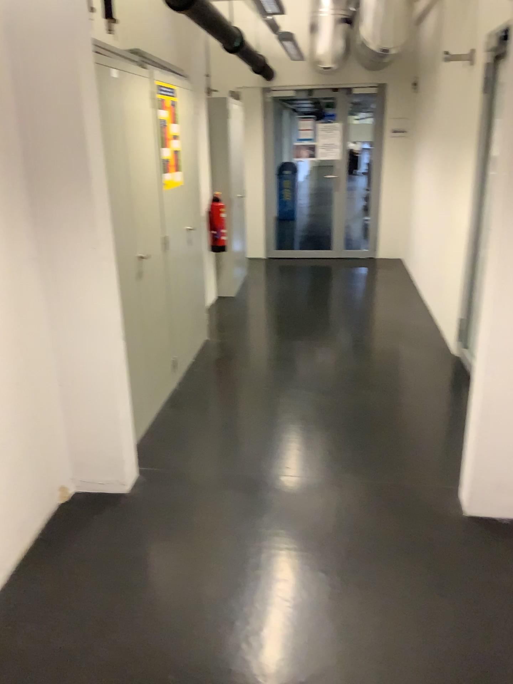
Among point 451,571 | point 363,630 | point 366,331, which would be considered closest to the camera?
point 363,630

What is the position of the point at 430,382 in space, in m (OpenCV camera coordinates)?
(1.14, 0.31, 3.72)

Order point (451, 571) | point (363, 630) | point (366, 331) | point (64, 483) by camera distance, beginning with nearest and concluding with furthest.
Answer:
1. point (363, 630)
2. point (451, 571)
3. point (64, 483)
4. point (366, 331)

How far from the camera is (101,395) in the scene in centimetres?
250

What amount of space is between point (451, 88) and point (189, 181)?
2.09 m

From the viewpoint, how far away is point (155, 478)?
2734 mm

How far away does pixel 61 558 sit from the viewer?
7.40 feet

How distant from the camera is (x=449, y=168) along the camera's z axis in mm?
4352

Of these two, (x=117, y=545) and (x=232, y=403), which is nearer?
(x=117, y=545)

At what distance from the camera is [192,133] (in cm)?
411

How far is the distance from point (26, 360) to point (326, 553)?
1.41m

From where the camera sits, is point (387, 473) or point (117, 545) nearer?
point (117, 545)

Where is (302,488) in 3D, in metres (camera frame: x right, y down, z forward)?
(0.22, 0.72, 2.64)

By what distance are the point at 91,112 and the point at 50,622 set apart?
1.84 m

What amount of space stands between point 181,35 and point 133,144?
73.1 inches

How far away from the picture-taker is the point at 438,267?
4.58 m

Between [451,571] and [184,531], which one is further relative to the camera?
[184,531]

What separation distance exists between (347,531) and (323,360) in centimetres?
187

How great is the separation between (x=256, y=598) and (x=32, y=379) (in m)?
1.22

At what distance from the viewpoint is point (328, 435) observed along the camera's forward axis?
10.1ft

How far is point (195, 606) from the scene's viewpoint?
79.4 inches

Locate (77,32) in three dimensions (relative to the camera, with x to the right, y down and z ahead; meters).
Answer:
(-0.64, -1.08, 2.04)

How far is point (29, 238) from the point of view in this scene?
2.25 metres
